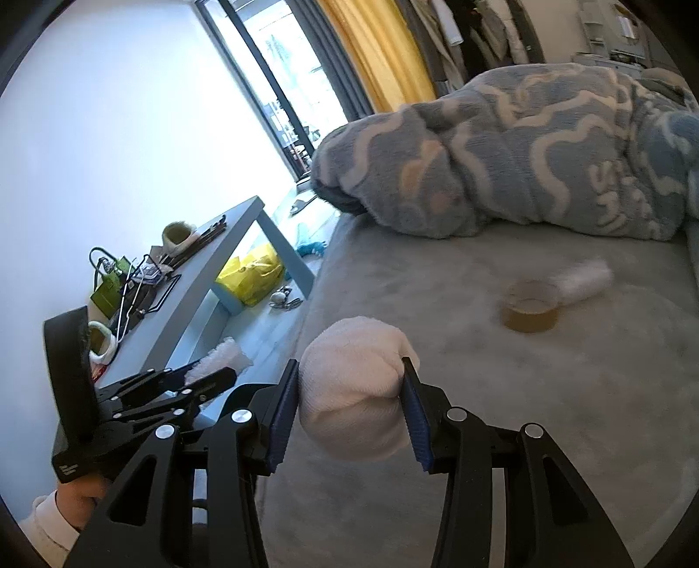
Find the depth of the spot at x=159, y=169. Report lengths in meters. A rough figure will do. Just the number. 0.95
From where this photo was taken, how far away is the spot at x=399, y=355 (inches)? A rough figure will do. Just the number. 4
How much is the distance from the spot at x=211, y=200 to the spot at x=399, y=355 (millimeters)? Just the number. 1521
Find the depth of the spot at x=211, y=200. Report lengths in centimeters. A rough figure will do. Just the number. 129
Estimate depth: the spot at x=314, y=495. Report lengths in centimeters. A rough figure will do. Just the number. 15
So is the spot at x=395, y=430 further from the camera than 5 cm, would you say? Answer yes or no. yes
